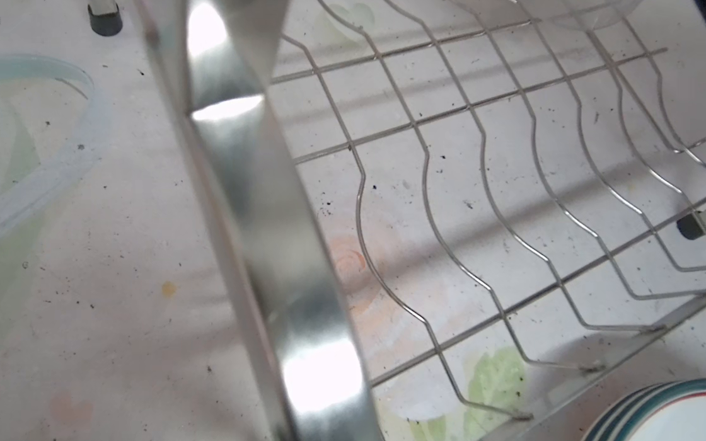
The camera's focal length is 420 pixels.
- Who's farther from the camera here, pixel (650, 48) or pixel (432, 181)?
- Pixel (650, 48)
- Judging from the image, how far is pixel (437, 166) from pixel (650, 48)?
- 239 millimeters
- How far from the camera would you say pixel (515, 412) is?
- 219 millimeters
